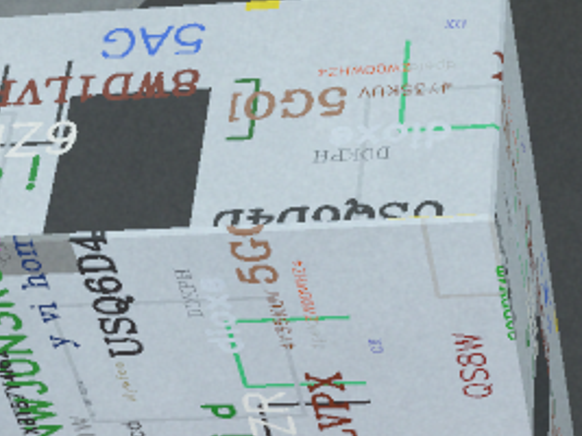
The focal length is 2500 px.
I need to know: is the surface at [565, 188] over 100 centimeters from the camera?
No.

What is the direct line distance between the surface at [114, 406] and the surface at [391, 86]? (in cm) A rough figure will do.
8 centimeters.

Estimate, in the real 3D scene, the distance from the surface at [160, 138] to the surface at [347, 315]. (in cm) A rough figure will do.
4 centimeters.

